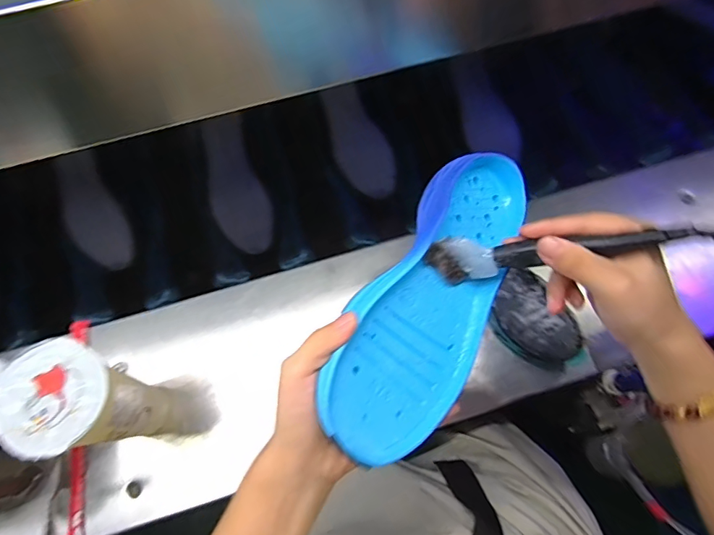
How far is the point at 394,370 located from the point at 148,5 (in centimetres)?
45.9

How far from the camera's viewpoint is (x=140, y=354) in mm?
565

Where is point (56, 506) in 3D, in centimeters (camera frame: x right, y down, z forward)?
(-32.0, 25.5, 50.3)

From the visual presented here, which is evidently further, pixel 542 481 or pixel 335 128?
pixel 335 128

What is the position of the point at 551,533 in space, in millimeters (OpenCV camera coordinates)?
(176, 240, 425)

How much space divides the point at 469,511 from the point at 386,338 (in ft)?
0.736

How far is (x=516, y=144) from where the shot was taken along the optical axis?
69.4 cm

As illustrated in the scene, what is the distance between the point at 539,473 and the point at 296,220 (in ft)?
1.437

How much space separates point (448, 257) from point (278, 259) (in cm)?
37.3

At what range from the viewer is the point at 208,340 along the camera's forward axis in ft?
1.898

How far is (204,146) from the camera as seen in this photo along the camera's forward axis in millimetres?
639

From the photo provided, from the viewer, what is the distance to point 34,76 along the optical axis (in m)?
0.432

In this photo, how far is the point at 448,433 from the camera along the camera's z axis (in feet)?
1.971

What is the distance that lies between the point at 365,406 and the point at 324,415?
3.2 cm

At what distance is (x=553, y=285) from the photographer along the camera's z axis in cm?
32.1

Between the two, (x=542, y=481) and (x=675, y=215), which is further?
(x=675, y=215)

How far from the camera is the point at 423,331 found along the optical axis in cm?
33.4

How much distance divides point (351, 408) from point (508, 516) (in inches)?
9.77

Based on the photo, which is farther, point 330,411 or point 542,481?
point 542,481

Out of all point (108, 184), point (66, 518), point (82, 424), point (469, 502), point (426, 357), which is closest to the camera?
point (426, 357)

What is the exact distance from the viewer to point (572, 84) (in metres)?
0.770

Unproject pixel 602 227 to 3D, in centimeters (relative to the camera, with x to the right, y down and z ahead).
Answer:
(15.7, -2.6, 30.1)

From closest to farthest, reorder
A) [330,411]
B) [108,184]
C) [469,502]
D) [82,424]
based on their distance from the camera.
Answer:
[330,411] < [82,424] < [469,502] < [108,184]
